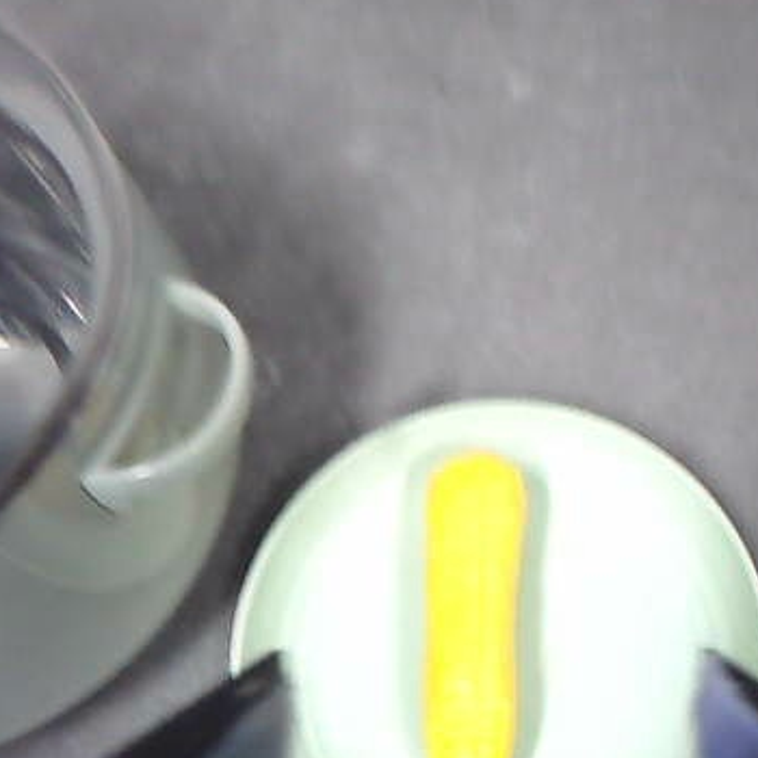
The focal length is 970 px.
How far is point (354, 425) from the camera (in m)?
0.43
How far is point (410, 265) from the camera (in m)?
0.46
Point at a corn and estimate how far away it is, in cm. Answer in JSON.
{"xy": [475, 505], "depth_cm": 36.7}
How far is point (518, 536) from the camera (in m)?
0.37
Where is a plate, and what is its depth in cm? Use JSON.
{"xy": [639, 577], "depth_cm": 39.0}
